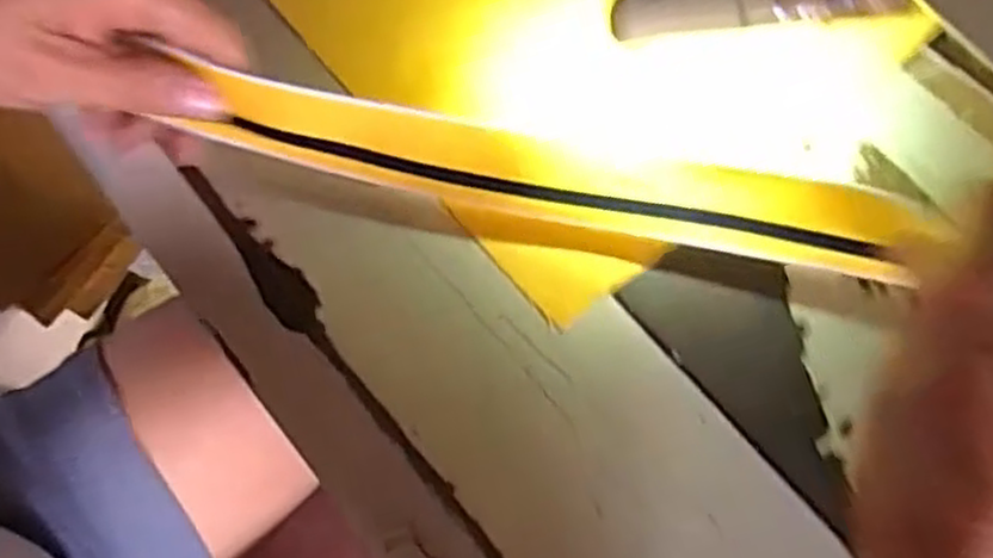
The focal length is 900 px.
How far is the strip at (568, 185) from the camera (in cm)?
32.0
